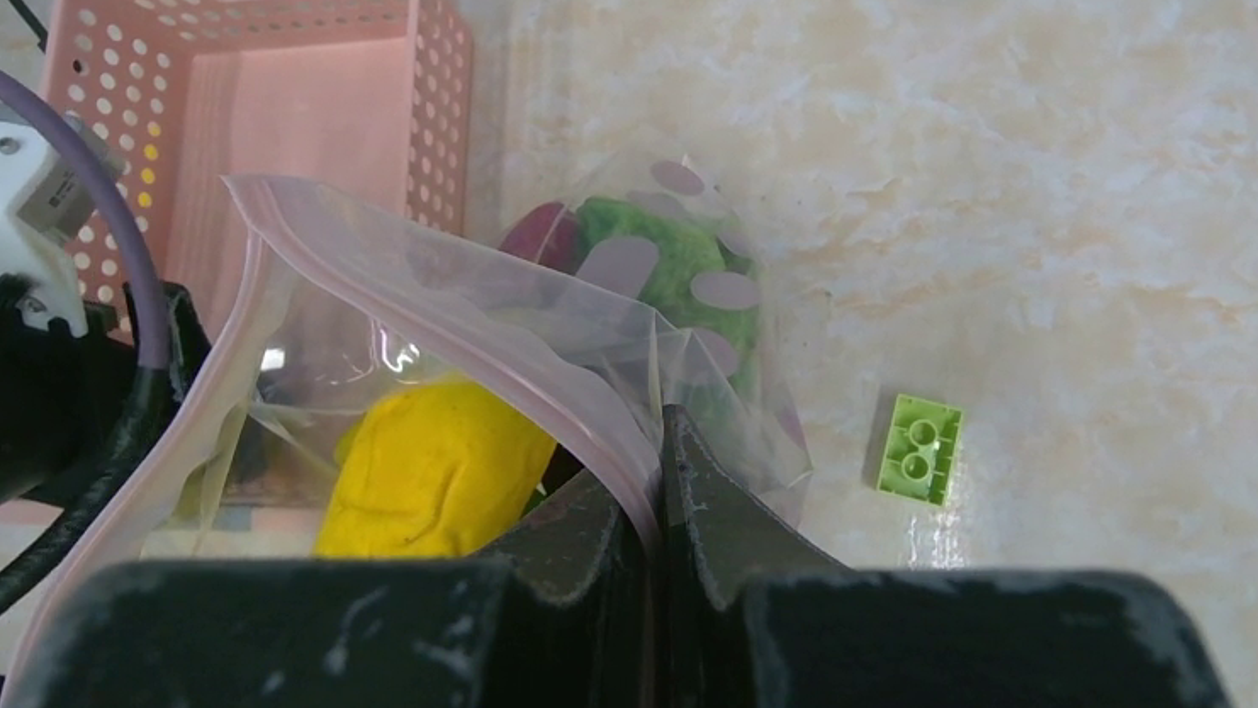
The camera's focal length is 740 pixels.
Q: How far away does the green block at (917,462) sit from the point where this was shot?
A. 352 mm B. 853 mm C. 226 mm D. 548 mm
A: A. 352 mm
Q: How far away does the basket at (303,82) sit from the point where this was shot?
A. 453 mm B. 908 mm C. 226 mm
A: A. 453 mm
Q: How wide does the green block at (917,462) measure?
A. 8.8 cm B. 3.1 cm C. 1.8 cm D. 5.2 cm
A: B. 3.1 cm
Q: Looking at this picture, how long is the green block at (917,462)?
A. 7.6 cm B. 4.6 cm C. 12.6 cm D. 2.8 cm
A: B. 4.6 cm
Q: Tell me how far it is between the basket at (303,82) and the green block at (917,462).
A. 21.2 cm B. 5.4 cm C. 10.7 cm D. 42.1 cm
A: D. 42.1 cm
